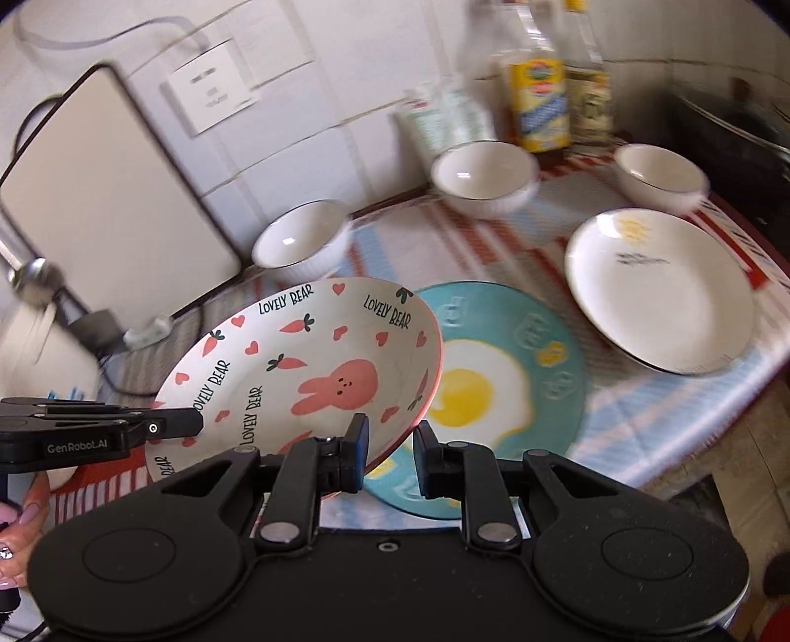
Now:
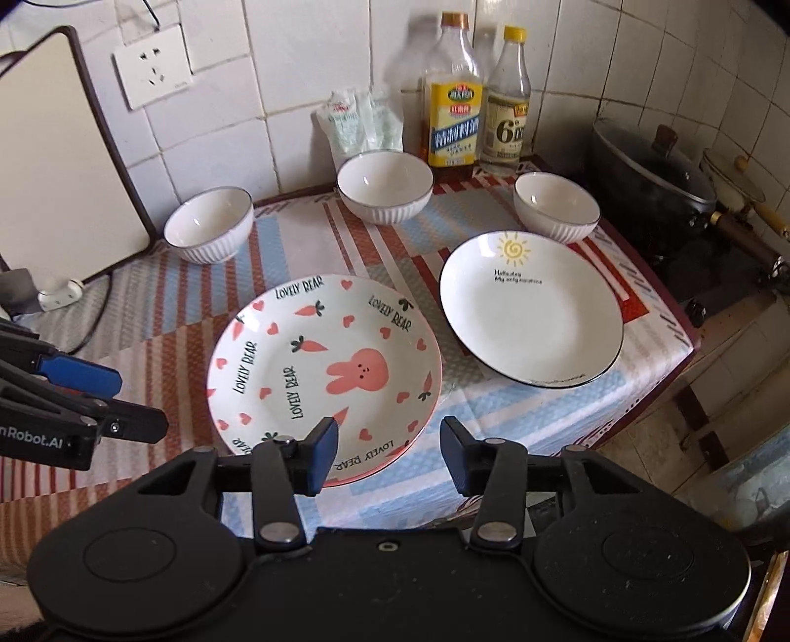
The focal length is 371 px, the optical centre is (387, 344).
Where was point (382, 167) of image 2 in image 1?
[478, 159]
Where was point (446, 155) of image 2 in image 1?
[538, 140]
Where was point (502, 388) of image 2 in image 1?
[648, 382]
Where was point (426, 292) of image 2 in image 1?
[554, 286]
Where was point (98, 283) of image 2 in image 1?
[190, 316]
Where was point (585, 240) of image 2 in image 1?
[695, 210]
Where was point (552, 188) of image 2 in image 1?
[653, 159]
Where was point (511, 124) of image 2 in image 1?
[594, 98]
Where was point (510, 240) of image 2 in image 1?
[627, 219]
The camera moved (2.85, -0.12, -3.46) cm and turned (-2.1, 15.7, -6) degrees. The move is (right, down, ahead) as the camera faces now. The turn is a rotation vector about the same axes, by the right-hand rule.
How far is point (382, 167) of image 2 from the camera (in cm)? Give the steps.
Match in image 1: (478, 159)
Lens distortion: too large to triangulate
Estimated depth ≈ 44.0 cm
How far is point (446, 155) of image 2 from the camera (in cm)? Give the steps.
Match in image 1: (538, 140)
Lens distortion: too large to triangulate
Estimated depth ≈ 46.5 cm
